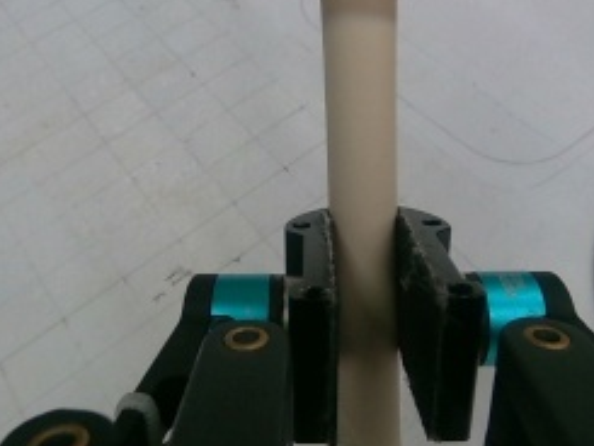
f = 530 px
Input: What's the z-distance of the point at column 377, row 149 from the camera (mm)? Spell it out.
Output: Eighty-five millimetres
Input: What's the z-distance of the point at column 20, row 117 from the camera (mm)? Spell it out.
Output: Two hundred twenty-nine millimetres
Input: What's the z-distance of the point at column 122, row 238 from the camera (mm)? Spell it out.
Output: One hundred ninety-four millimetres
Input: What's the z-distance of the point at column 573, row 190 from the camera (mm)? Spell it out.
Output: One hundred eighty-five millimetres
Input: What's the z-distance of the point at column 117, row 44 from the camera (mm)? Spell it out.
Output: Two hundred forty-six millimetres
Input: What's the z-distance of the point at column 168, row 391 from the camera (mm)? Spell it out.
Output: Seventy-one millimetres
Input: How far is the point at column 156, row 151 from where the picture was taken (mm)? Spell it out.
Output: Two hundred twelve millimetres
